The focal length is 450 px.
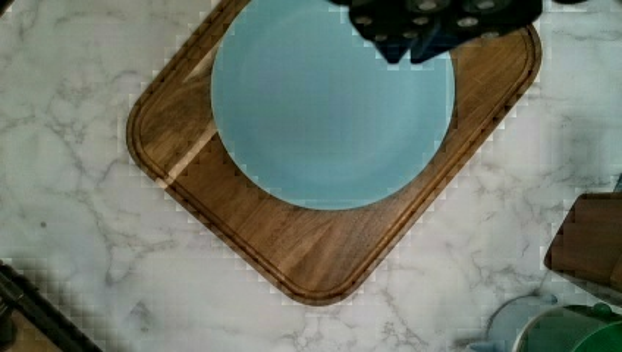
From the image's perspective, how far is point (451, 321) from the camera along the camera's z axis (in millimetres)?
480

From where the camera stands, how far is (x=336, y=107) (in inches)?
18.96

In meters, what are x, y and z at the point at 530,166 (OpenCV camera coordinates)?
(0.229, -0.006, 0.488)

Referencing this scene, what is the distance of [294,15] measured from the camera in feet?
1.60

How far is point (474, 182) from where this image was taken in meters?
0.49

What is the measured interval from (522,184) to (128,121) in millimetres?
437

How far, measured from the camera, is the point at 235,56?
0.48 m

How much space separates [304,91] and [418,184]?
157 mm

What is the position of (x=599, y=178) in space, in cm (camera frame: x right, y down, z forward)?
(30.1, 0.7, 48.6)

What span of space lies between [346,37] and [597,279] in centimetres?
33.3

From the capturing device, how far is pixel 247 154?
0.47m

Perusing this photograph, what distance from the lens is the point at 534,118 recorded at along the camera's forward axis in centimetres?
49.1

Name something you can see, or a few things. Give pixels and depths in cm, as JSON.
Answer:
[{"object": "marble worktop", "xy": [72, 182], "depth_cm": 50.5}, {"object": "wooden board", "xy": [294, 248], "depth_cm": 48.3}, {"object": "pale blue plate", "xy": [330, 116], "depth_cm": 48.1}]

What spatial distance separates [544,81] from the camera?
0.49 m

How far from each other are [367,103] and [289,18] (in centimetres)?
12.4
